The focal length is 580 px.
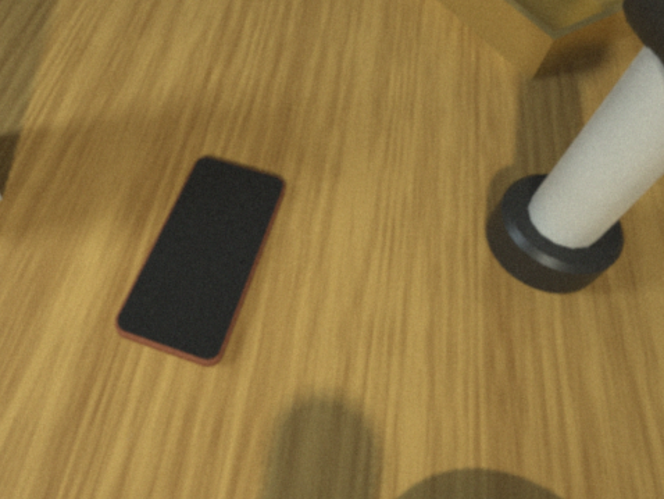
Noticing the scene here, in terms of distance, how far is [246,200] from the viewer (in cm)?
39.2

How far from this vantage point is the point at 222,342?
341 millimetres

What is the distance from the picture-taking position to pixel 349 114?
0.46 meters

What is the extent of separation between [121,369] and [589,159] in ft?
0.92

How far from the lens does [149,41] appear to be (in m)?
0.47

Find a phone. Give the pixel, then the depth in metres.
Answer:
[202, 262], 0.364 metres

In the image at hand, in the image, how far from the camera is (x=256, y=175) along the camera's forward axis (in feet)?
1.32

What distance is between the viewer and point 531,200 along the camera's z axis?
15.36 inches

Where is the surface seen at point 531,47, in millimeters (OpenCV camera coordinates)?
(159, -164, 484)

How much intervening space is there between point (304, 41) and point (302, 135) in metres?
0.11

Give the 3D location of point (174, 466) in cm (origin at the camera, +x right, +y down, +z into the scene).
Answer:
(-8.4, 11.4, 31.2)

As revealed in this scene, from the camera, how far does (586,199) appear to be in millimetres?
340

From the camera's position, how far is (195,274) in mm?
359
